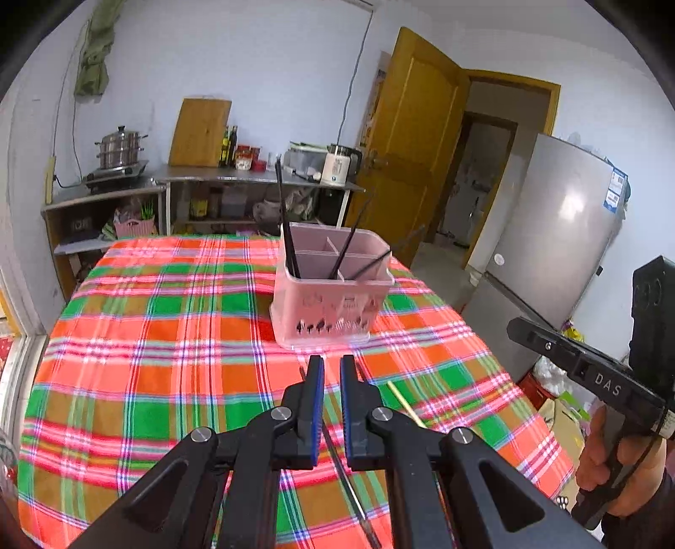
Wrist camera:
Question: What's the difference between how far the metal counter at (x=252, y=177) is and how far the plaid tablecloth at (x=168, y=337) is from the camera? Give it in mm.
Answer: 903 mm

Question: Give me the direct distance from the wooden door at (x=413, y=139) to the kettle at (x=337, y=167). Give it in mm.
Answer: 683 mm

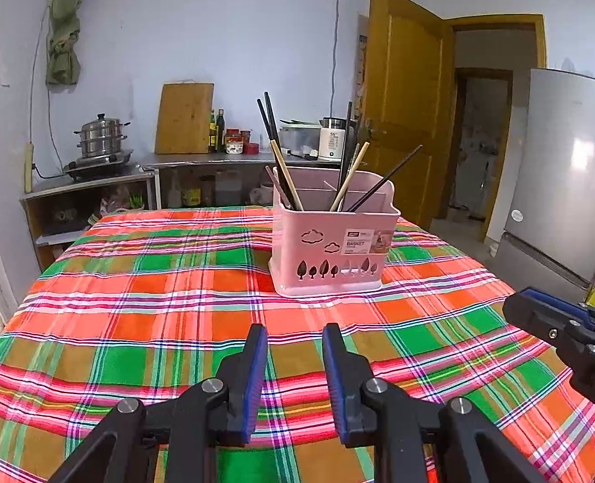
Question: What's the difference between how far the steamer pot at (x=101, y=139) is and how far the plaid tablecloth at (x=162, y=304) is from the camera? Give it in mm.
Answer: 785 mm

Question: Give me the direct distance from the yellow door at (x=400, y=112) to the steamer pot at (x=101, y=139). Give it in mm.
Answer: 1739 mm

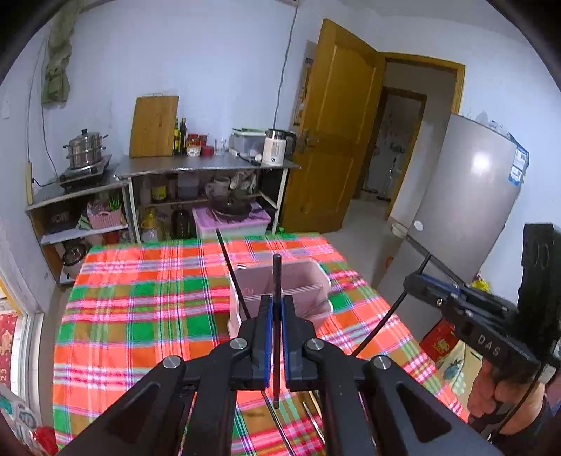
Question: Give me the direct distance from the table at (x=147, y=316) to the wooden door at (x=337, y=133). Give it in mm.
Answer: 1759 mm

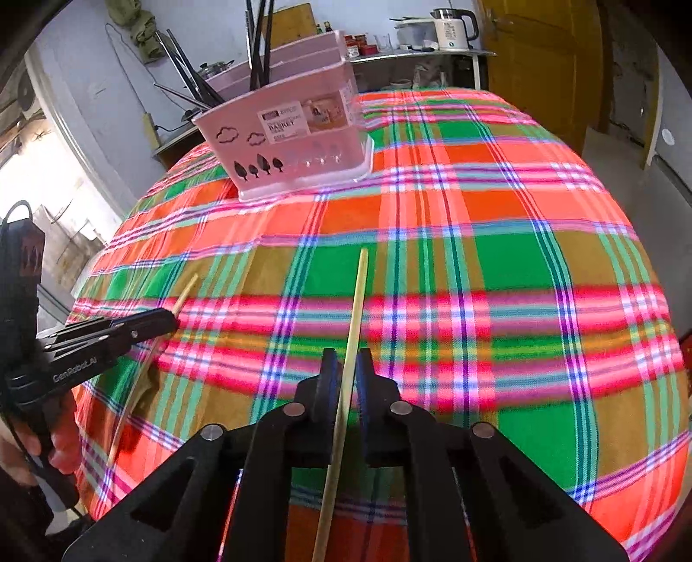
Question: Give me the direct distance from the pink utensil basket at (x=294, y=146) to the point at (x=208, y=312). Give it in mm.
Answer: 156 mm

